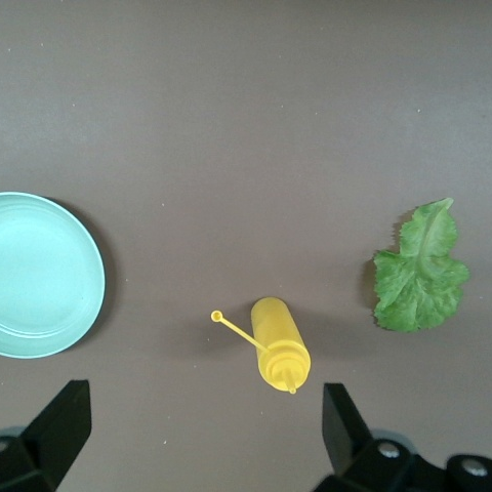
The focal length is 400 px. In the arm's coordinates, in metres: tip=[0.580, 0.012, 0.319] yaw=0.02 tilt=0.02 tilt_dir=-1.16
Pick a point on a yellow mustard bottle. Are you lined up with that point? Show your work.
Yellow mustard bottle: at (281, 355)
Going straight down, the gripper lands at: (222, 261)
Error right in the picture ≈ 0.053 m
Error up in the picture ≈ -0.061 m
Picture right, in the arm's axes = (cos(yaw), sin(yaw)) = (cos(0.02), sin(0.02)) = (1.000, 0.020)
Picture up, in the arm's axes = (-sin(yaw), cos(yaw)) = (-0.020, 1.000)
Move = error right * picture right + error up * picture up = 0.053 * (1.000, 0.020) + (-0.061) * (-0.020, 1.000) = (0.054, -0.060) m
Target = tip + move = (0.580, 0.012) + (0.054, -0.060) = (0.634, -0.048) m
Length of the move = sqrt(0.054^2 + (-0.060)^2) = 0.081 m
Lined up (within 0.02 m)? 0.081 >= 0.02, so no
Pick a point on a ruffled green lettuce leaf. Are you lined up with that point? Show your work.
Ruffled green lettuce leaf: at (421, 271)
Going straight down, the gripper lands at: (222, 261)
Error right in the picture ≈ 0.238 m
Error up in the picture ≈ -0.014 m
Picture right, in the arm's axes = (cos(yaw), sin(yaw)) = (cos(0.02), sin(0.02)) = (1.000, 0.020)
Picture up, in the arm's axes = (-sin(yaw), cos(yaw)) = (-0.020, 1.000)
Move = error right * picture right + error up * picture up = 0.238 * (1.000, 0.020) + (-0.014) * (-0.020, 1.000) = (0.238, -0.009) m
Target = tip + move = (0.580, 0.012) + (0.238, -0.009) = (0.818, 0.003) m
Length of the move = sqrt(0.238^2 + (-0.009)^2) = 0.238 m
Lined up (within 0.02 m)? 0.238 >= 0.02, so no
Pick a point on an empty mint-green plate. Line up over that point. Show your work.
Empty mint-green plate: at (17, 273)
Going straight down, the gripper lands at: (222, 261)
Error right in the picture ≈ -0.246 m
Error up in the picture ≈ -0.009 m
Picture right, in the arm's axes = (cos(yaw), sin(yaw)) = (cos(0.02), sin(0.02)) = (1.000, 0.020)
Picture up, in the arm's axes = (-sin(yaw), cos(yaw)) = (-0.020, 1.000)
Move = error right * picture right + error up * picture up = -0.246 * (1.000, 0.020) + (-0.009) * (-0.020, 1.000) = (-0.246, -0.014) m
Target = tip + move = (0.580, 0.012) + (-0.246, -0.014) = (0.334, -0.002) m
Length of the move = sqrt((-0.246)^2 + (-0.014)^2) = 0.246 m
Lined up before the move (within 0.02 m)? 0.246 >= 0.02, so no
